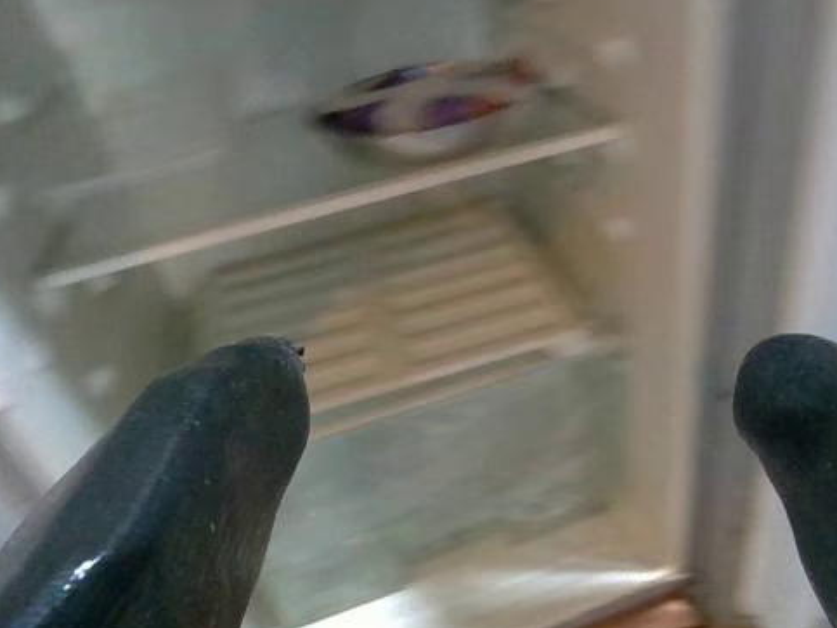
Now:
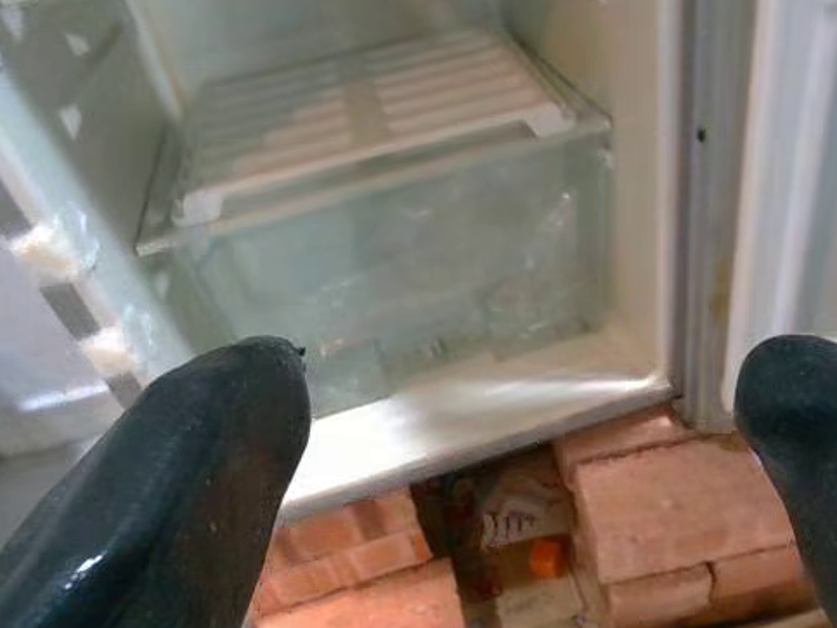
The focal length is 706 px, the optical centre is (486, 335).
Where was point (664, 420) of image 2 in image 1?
[679, 605]
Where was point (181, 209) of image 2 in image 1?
hidden
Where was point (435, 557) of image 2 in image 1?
out of view
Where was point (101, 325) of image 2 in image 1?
hidden
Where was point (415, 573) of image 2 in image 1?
out of view
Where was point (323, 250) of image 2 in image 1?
[342, 468]
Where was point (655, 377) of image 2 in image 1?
[669, 569]
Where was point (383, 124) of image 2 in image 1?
[403, 343]
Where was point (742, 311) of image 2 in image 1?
[763, 552]
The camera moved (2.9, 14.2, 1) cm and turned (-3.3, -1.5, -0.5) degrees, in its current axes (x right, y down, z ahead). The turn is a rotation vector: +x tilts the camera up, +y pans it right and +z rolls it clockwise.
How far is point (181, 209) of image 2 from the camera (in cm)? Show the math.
Same point in image 1: hidden, so can't triangulate
Estimated depth: about 51.6 cm
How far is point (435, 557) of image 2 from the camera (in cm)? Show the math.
Same point in image 1: out of view, so can't triangulate
Estimated depth: about 73.7 cm
